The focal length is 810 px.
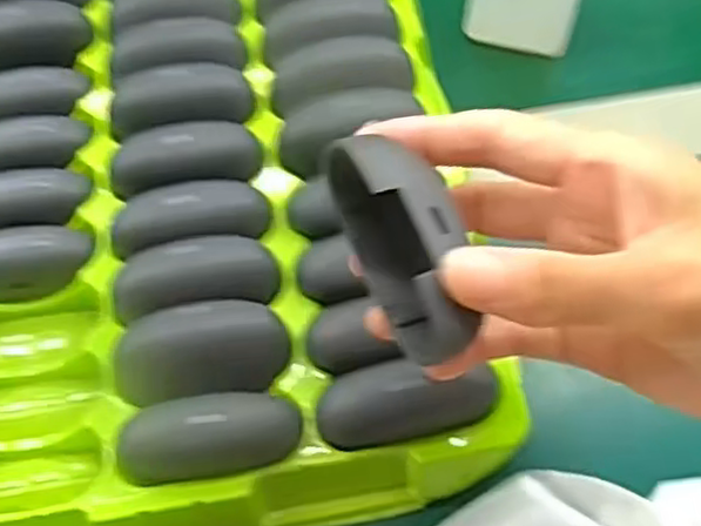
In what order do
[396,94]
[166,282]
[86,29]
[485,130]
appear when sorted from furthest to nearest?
[86,29] → [396,94] → [166,282] → [485,130]

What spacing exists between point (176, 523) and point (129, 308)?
8.7cm

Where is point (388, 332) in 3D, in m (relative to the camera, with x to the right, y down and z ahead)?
(0.011, 0.021, 0.239)

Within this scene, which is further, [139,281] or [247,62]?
[247,62]

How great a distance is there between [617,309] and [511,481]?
13.6 centimetres

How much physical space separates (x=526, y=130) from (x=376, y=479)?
149 mm

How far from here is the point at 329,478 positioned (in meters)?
0.306

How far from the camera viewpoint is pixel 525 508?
12.02 inches

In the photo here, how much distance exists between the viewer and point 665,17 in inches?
25.24

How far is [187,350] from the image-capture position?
0.305 m

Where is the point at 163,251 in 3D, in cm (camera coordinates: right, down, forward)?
(-7.6, -0.5, 32.8)

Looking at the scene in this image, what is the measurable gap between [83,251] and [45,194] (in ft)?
0.115

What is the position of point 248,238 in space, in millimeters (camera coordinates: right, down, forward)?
(-42, -10, 334)

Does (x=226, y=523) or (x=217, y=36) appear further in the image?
(x=217, y=36)

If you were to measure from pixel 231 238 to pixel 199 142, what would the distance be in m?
0.049

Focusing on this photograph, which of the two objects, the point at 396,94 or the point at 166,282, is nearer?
the point at 166,282

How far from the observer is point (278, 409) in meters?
0.300

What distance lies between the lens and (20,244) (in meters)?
0.341

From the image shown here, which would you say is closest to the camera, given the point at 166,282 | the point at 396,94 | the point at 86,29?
the point at 166,282

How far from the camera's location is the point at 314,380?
1.034 ft

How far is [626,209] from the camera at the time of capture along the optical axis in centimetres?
22.0

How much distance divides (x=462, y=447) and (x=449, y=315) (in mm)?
103

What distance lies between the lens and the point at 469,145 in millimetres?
243
